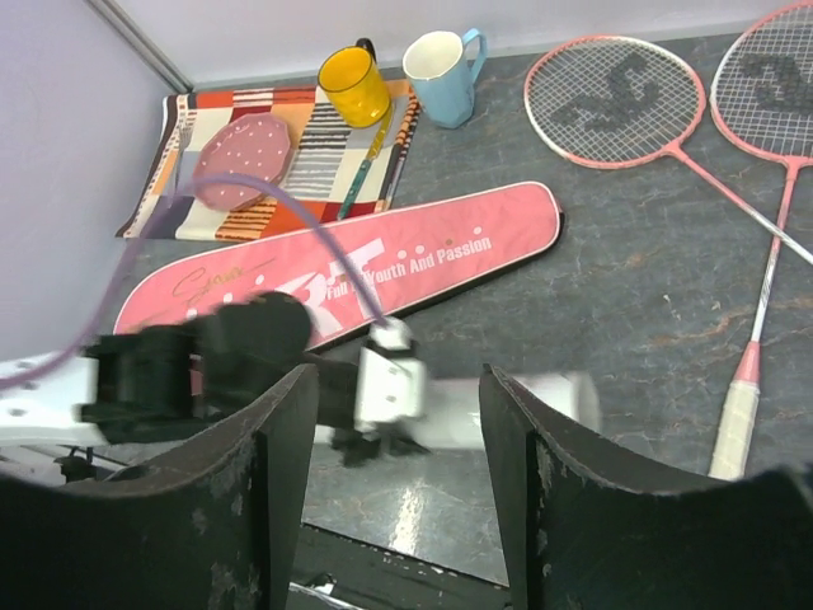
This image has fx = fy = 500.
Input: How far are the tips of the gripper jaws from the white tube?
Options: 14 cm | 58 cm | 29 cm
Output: 29 cm
